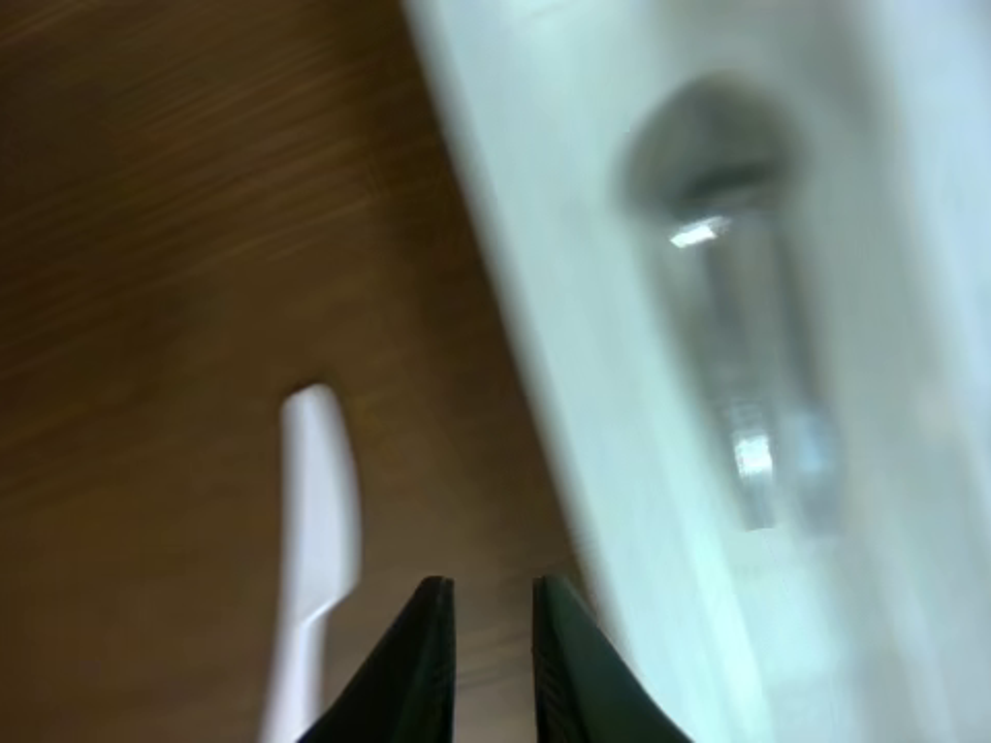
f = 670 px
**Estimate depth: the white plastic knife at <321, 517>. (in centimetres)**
23.3

